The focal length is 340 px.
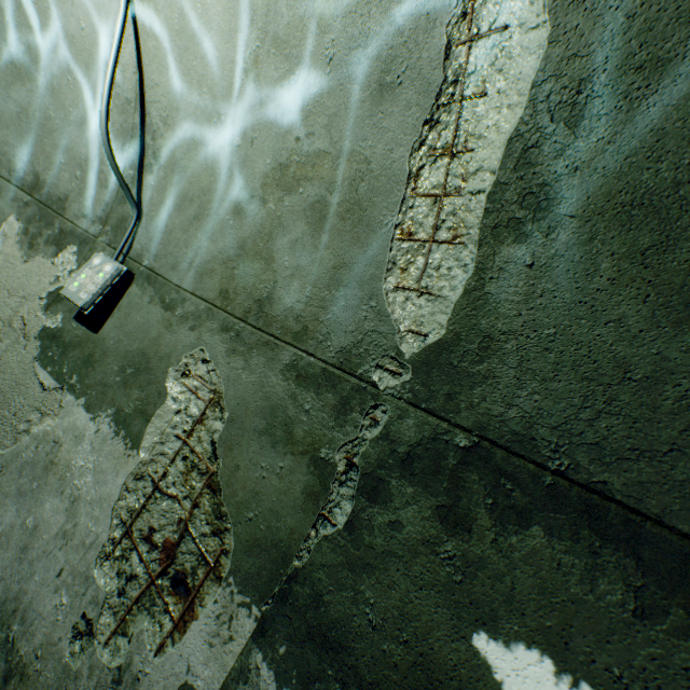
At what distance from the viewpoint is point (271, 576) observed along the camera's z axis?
1.25 m

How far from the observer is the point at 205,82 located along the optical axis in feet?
6.68

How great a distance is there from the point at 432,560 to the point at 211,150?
2.42m

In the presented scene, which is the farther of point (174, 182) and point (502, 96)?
point (174, 182)

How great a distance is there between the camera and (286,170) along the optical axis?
1805 millimetres

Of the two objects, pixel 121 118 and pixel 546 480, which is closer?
pixel 546 480

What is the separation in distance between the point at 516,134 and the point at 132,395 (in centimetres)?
231

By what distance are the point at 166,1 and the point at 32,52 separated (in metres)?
1.42

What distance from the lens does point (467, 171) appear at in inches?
46.6

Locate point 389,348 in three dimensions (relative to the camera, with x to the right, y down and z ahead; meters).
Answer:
(0.17, 0.01, 1.35)

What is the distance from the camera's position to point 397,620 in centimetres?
99

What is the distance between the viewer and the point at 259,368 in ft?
5.72

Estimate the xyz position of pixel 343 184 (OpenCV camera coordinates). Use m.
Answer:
(-0.01, -0.73, 1.57)

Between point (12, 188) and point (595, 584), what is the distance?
4.25m

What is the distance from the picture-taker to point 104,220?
8.69ft

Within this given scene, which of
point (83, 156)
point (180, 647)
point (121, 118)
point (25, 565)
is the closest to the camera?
point (180, 647)

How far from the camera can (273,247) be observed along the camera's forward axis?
1.88 meters

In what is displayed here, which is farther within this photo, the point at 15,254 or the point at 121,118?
the point at 15,254

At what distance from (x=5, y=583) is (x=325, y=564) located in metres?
1.92

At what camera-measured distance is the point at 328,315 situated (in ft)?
5.16

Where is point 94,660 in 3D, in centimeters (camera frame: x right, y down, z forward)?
(-104, 131, 143)

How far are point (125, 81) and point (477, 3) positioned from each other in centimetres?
242

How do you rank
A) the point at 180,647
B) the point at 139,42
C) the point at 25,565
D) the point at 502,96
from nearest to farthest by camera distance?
the point at 502,96 < the point at 180,647 < the point at 25,565 < the point at 139,42
